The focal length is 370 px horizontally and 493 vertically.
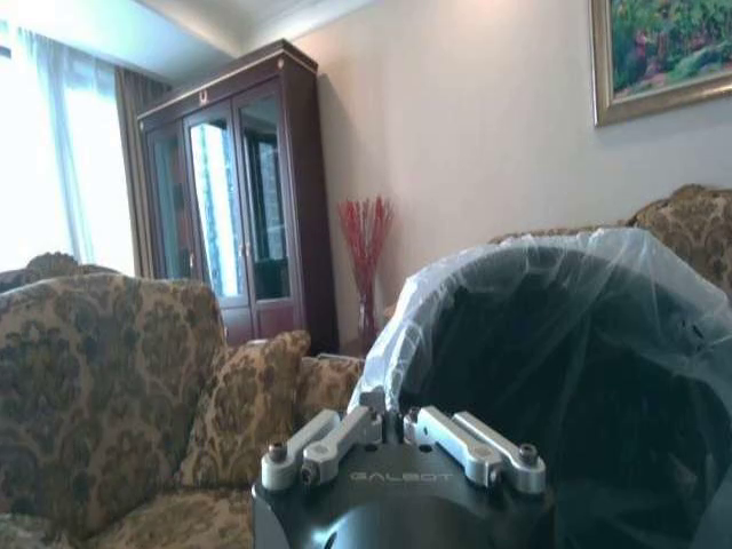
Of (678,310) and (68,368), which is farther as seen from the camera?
(68,368)

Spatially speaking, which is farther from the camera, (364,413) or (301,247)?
(301,247)

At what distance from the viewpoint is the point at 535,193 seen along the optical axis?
2306mm

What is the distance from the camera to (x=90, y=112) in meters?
2.952

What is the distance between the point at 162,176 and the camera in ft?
10.279

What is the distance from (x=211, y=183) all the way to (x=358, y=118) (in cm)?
121.4

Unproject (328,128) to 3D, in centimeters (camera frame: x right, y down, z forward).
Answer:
(-31.0, -86.6, 289.4)

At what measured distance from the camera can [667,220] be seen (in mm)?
1825

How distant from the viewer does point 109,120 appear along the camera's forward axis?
10.057 ft

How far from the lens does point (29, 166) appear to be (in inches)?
102.49

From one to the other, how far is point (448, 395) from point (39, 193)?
3414mm

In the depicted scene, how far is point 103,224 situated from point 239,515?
9.051ft

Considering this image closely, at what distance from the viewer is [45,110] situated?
2.688 meters

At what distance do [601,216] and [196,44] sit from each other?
2.957m

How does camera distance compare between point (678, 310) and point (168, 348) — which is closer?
point (678, 310)

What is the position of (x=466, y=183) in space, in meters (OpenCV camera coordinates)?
(0.651, -0.468, 2.482)

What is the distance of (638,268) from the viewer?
0.236 meters

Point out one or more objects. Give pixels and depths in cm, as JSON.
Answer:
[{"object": "trash bin", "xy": [571, 379], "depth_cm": 26.6}]
